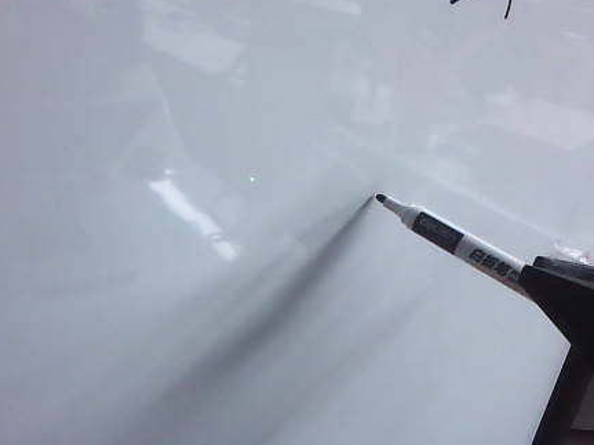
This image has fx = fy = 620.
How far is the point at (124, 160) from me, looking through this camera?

275 mm

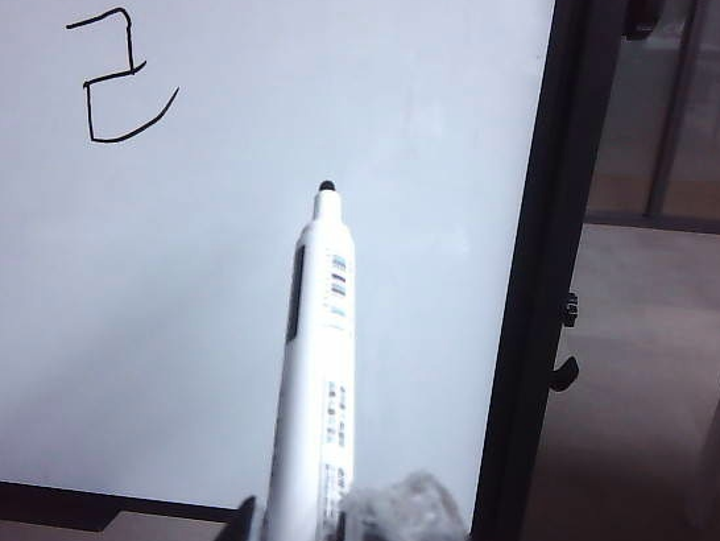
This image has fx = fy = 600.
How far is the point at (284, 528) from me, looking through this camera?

96 mm

